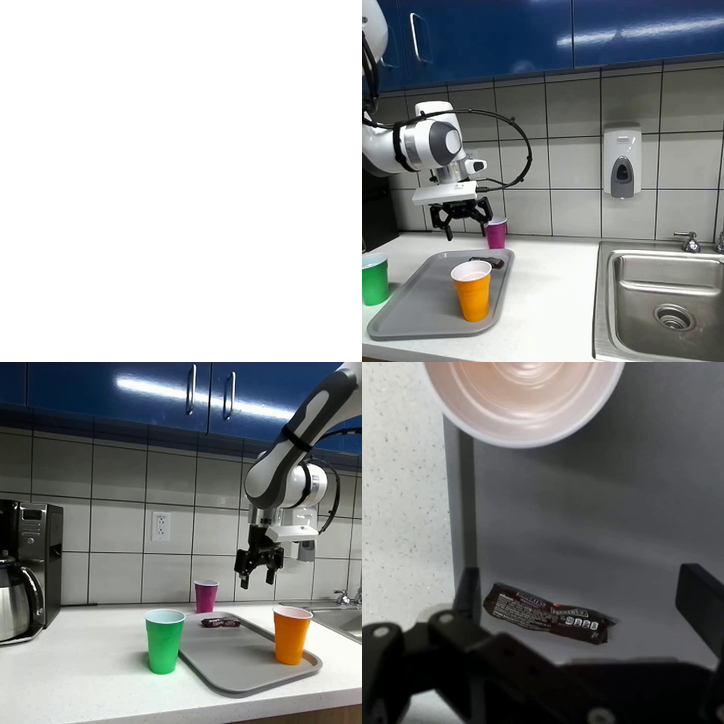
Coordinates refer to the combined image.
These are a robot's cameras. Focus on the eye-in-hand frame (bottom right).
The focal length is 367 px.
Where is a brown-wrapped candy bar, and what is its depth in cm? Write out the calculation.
Location: (547, 616)
Edges: (544, 631), (552, 602)
Span in pixels = sqrt((552 - 544)^2 + (631 - 602)^2) = 30 px
Physical span ≈ 2.9 cm
Depth = focal length * physical span / span in pixels = 367 * 2.9 / 30 = 35.5 cm
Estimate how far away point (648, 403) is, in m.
0.276
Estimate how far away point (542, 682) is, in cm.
8.0
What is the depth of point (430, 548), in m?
0.352
